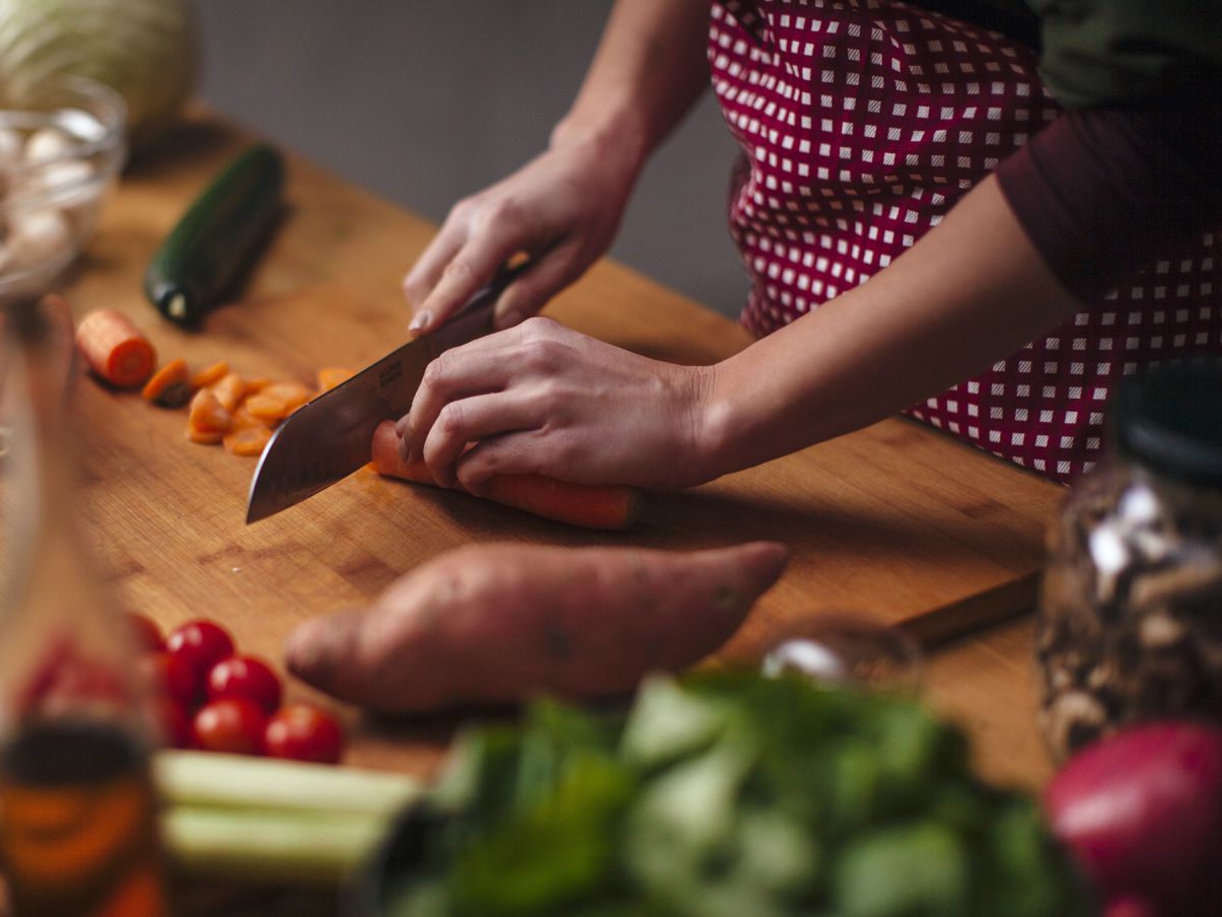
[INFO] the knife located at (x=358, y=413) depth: 101 centimetres
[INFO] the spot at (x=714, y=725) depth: 69 centimetres
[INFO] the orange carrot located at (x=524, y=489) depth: 99 centimetres
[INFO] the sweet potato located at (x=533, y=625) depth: 84 centimetres
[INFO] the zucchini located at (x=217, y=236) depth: 125 centimetres
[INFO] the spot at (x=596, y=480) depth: 97 centimetres
